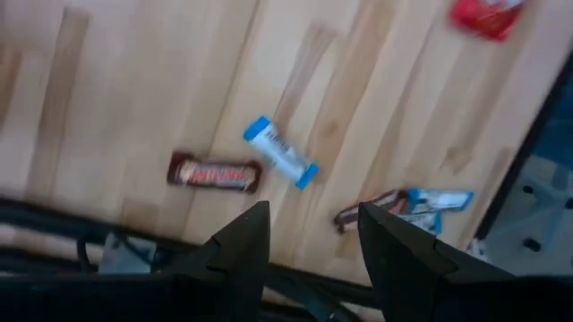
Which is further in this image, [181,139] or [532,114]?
[532,114]

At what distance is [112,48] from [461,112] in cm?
39.5

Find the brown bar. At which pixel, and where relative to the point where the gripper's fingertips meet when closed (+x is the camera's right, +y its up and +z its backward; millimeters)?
(215, 173), offset (-87, 8, -192)

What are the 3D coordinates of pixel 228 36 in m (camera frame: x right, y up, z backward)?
(-0.061, 0.130, -0.294)

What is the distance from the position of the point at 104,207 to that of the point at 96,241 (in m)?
0.036

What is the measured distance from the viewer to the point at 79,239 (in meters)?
0.302

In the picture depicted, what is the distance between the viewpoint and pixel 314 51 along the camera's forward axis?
0.311m

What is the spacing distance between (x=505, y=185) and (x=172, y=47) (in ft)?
1.468

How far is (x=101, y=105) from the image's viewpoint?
29.0cm

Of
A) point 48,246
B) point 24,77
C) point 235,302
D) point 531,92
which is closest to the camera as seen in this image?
point 235,302

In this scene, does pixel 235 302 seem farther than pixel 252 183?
No

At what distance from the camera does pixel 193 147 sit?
12.37 inches

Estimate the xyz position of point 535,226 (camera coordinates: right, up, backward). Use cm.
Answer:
(119.1, -30.4, -138.4)

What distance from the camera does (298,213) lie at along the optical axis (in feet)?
1.156

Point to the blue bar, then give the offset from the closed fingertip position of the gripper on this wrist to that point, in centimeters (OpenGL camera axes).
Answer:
(279, 154), offset (-2.0, 2.9, -20.0)

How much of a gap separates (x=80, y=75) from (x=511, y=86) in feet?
1.599

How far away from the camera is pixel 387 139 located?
348 millimetres

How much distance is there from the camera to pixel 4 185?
294 millimetres

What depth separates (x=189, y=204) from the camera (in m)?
0.329
